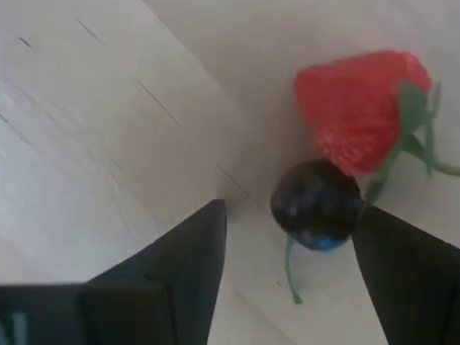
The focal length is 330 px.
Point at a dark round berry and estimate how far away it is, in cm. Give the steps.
Position in the image: (316, 205)
Opposite edges: (271, 201), (333, 247)
Apparent size = sqrt((333 - 271)^2 + (247 - 201)^2) = 77 px
True size: about 2.1 cm
Depth = focal length * true size / apparent size = 330 * 2.1 / 77 = 9.0 cm
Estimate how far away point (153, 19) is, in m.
0.097
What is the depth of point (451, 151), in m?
0.101
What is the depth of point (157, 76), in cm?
10.1
